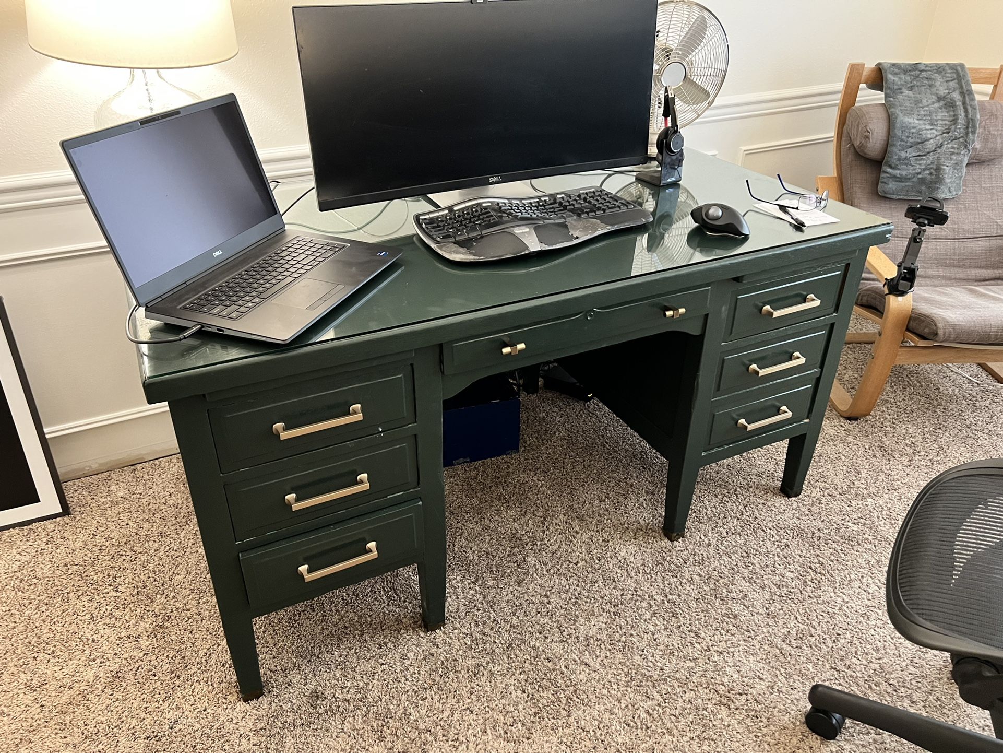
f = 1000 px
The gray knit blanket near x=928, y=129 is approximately 0.23 m in width.
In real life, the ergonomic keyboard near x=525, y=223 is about 0.41 m long.
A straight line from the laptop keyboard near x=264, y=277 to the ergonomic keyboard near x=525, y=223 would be 0.48 m long.
